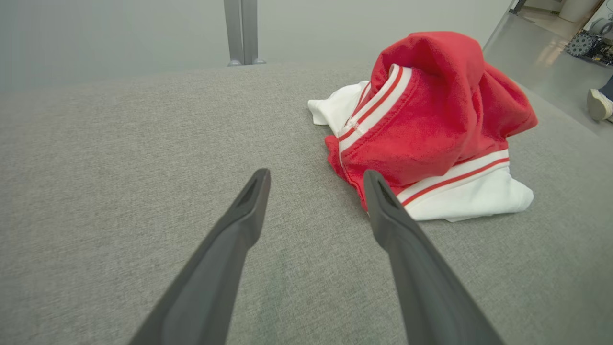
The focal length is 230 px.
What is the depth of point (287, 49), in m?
0.644
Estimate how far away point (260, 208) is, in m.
0.087
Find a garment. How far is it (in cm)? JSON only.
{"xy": [422, 122], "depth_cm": 16.6}
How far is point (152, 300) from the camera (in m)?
0.134
